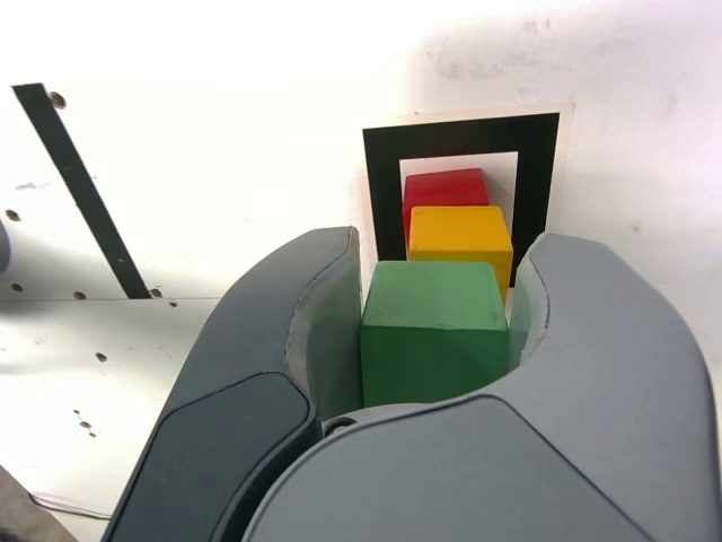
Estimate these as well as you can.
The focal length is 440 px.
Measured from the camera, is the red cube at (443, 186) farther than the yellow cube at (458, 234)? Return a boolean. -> True
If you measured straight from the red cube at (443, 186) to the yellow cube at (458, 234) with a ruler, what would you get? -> 5.0 cm
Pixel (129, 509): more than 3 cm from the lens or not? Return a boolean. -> True
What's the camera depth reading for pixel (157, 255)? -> 29.7 cm
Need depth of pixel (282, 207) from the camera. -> 26.2 cm
